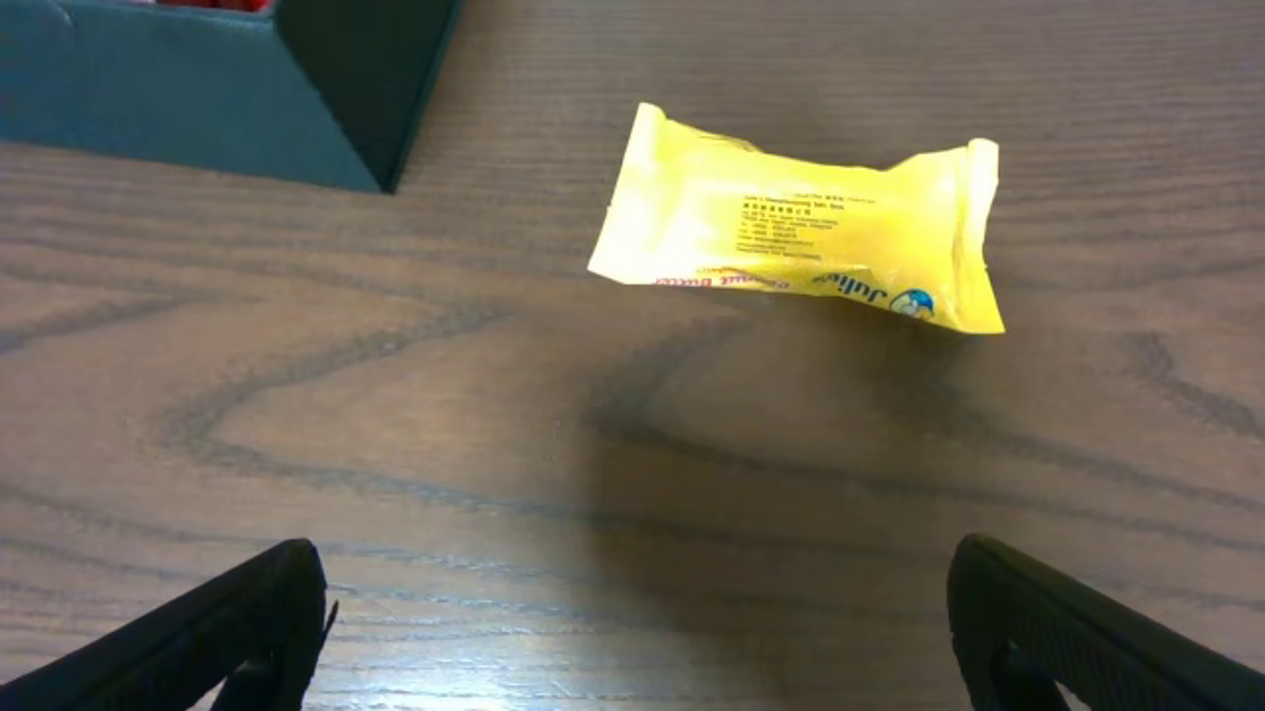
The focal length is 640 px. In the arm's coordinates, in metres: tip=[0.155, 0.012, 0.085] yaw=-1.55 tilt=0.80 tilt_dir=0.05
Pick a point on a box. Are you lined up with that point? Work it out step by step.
Box: pixel (279, 91)
Where the gripper would land if lowered vertically: (636, 593)
Error right in the picture ~ -0.103 m
Error up in the picture ~ 0.134 m
Picture right, in the arm's axes = (cos(yaw), sin(yaw)) = (cos(-1.55), sin(-1.55)) = (0.021, -1.000)
Picture up, in the arm's axes = (-sin(yaw), cos(yaw)) = (1.000, 0.021)
Move = error right * picture right + error up * picture up = -0.103 * (0.021, -1.000) + 0.134 * (1.000, 0.021) = (0.132, 0.106) m
Target = tip + move = (0.155, 0.012) + (0.132, 0.106) = (0.287, 0.118) m
Distance to move = sqrt(0.132**2 + 0.106**2) = 0.169 m
Lined up (within 0.02 m)? 0.169 >= 0.02, so no
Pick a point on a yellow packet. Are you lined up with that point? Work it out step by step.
Yellow packet: pixel (736, 218)
Where the gripper would land if lowered vertically: (636, 593)
Error right in the picture ~ 0.031 m
Error up in the picture ~ 0.110 m
Picture right, in the arm's axes = (cos(yaw), sin(yaw)) = (cos(-1.55), sin(-1.55)) = (0.021, -1.000)
Picture up, in the arm's axes = (-sin(yaw), cos(yaw)) = (1.000, 0.021)
Move = error right * picture right + error up * picture up = 0.031 * (0.021, -1.000) + 0.110 * (1.000, 0.021) = (0.111, -0.029) m
Target = tip + move = (0.155, 0.012) + (0.111, -0.029) = (0.266, -0.017) m
Distance to move = sqrt(0.111**2 + (-0.029)**2) = 0.115 m
Lined up (within 0.02 m)? 0.115 >= 0.02, so no
